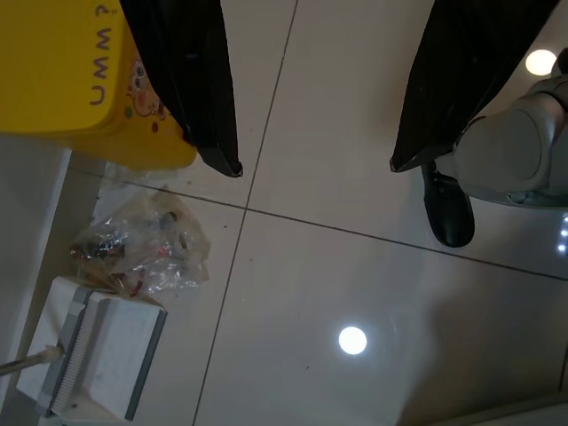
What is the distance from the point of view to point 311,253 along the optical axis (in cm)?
66.0

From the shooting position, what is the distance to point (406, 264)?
2.002 feet

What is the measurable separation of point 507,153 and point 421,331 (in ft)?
1.251

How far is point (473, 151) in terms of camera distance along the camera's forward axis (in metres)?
0.355

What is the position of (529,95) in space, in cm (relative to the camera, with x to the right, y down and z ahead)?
(20.0, -10.1, 28.2)

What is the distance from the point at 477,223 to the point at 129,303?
0.644 metres

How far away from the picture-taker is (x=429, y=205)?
59.8cm

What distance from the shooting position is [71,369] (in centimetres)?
63.2

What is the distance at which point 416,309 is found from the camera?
0.597 metres

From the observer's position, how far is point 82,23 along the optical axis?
45.8 centimetres

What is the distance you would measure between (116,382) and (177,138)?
0.474 m

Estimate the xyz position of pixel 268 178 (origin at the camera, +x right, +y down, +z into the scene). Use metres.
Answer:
(-0.031, -0.081, 0.695)

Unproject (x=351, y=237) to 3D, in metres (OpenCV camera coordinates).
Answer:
(0.123, 0.033, 0.642)

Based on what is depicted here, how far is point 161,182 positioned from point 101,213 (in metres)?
0.146

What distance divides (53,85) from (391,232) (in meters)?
0.558

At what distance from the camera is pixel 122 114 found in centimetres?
46.8

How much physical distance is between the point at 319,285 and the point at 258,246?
140 millimetres

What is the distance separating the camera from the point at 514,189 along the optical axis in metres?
0.299
